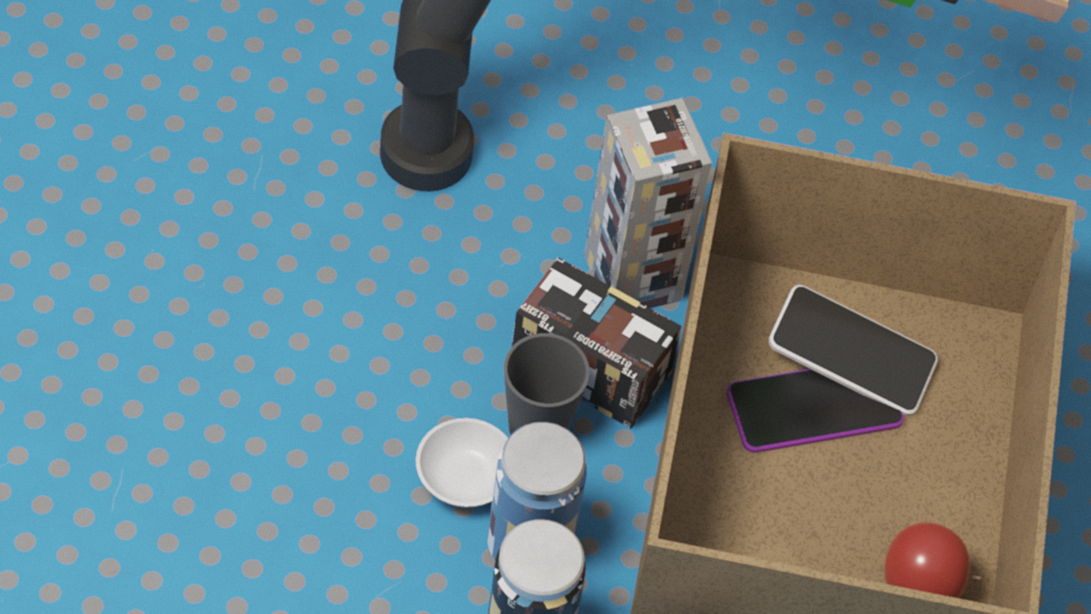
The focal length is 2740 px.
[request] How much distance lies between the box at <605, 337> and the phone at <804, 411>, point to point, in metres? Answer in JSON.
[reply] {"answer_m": 0.19}
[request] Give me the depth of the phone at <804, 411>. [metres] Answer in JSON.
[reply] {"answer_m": 2.35}
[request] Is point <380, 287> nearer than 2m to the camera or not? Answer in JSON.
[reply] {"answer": false}
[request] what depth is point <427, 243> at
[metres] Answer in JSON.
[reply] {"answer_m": 2.42}
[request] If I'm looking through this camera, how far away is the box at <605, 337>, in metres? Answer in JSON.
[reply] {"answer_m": 2.29}
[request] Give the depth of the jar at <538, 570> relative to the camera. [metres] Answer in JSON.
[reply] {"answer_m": 2.10}
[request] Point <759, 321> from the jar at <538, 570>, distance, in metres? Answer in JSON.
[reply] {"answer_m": 0.41}
